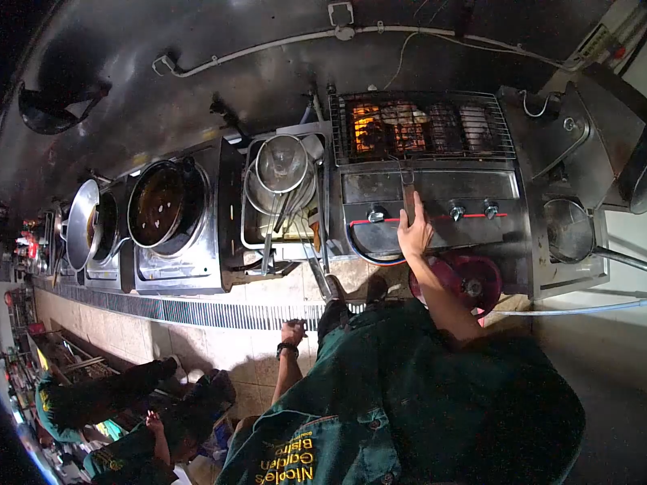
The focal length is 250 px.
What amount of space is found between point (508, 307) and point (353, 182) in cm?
136.0

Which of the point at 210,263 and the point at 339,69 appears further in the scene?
the point at 339,69

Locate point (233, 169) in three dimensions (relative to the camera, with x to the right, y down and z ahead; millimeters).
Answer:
(-380, -299, 957)

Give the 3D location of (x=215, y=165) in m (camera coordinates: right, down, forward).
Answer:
(-0.414, -0.286, 0.847)

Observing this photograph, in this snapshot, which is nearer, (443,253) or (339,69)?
(443,253)

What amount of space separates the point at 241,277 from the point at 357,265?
71.7 cm

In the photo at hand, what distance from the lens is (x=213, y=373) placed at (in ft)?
4.54

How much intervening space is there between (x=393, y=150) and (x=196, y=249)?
2.453 feet

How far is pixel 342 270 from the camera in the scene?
1.46 metres

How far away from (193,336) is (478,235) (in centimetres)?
184.0

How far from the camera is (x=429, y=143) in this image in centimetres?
61.3

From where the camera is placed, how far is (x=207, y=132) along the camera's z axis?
3.914 feet

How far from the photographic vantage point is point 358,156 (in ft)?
2.11

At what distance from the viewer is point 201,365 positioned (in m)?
1.49

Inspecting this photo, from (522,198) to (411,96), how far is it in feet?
1.62

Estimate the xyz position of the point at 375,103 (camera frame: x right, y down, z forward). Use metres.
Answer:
(0.143, -0.412, 0.643)

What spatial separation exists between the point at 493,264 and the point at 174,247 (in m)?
1.17

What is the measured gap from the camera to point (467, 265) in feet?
2.58

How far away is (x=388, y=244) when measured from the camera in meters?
0.78

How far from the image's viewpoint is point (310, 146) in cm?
85.2
